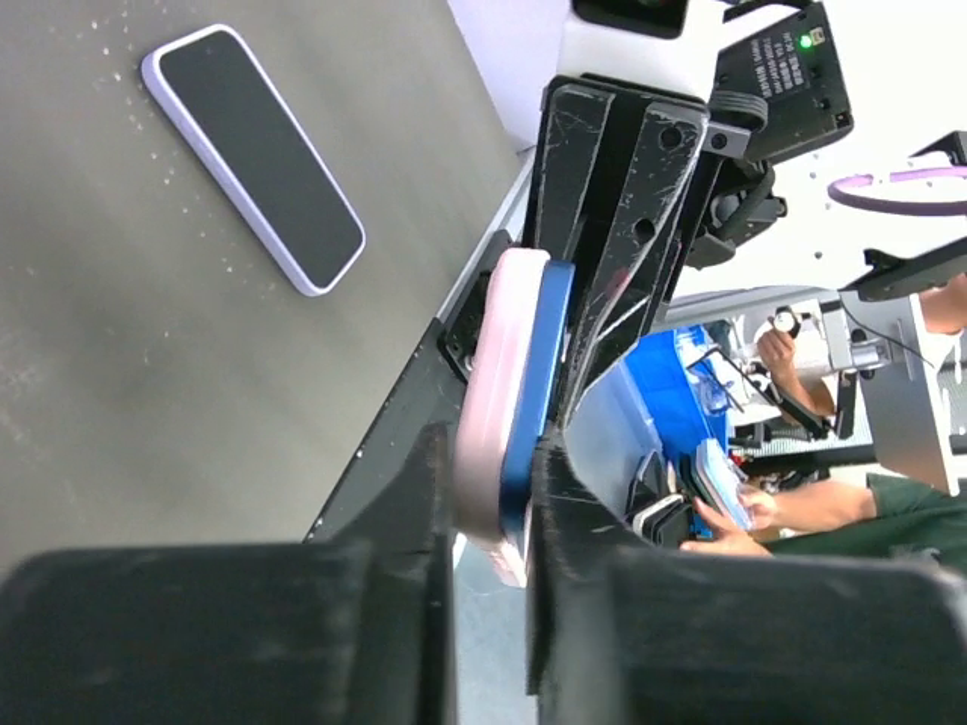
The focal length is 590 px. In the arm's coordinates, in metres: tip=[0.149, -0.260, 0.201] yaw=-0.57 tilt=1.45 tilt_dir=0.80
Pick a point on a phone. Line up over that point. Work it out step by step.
Phone: at (206, 79)
Spot straight below the gripper: (103, 517)
Gap right in the image: about -0.025 m (measured in the arm's xy plane; from this camera angle, the point appears right of the landing spot)
Gap up in the image: about 0.225 m
Image right, in the arm's axes = (cos(yaw), sin(yaw)) = (cos(-0.57), sin(-0.57)) = (0.842, -0.540)
Image up, in the arm's axes = (-sin(yaw), cos(yaw)) = (0.540, 0.842)
Move = gap right * image right + gap up * image up = -0.025 * (0.842, -0.540) + 0.225 * (0.540, 0.842) = (0.100, 0.203) m
Goal = tip + move = (0.149, -0.260) + (0.100, 0.203) = (0.249, -0.057) m
Distance to move = sqrt(0.100^2 + 0.203^2) = 0.226 m
Lined up already (within 0.02 m)? 0.226 >= 0.02, so no
